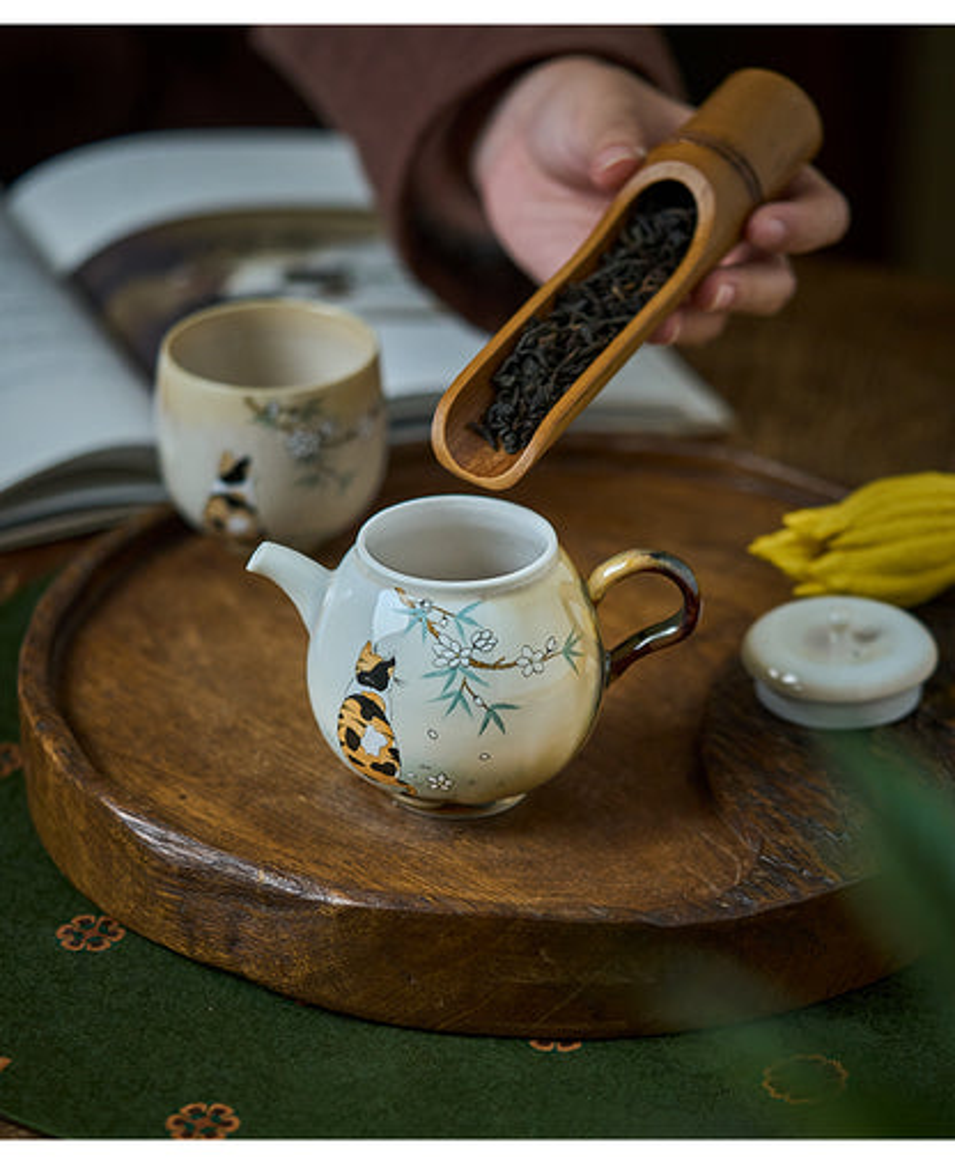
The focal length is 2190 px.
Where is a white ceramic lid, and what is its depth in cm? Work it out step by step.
Position in the image: (839, 655)
Endpoints: (742, 655), (937, 655)
Apparent size = 937 − 742 = 195 px
Actual size ≈ 5.7 cm
Distance from the camera = focal length × actual size / apparent size = 2190 × 5.7 / 195 = 64.0 cm
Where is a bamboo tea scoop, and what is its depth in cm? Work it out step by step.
Position in the image: (680, 175)
Endpoints: (451, 469), (795, 88)
Apparent size = √((795 − 451)² + (469 − 88)²) = 513 px
Actual size ≈ 16.0 cm
Distance from the camera = focal length × actual size / apparent size = 2190 × 16.0 / 513 = 68.3 cm
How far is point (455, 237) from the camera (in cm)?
89.9
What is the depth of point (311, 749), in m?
0.642
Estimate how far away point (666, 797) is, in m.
0.627
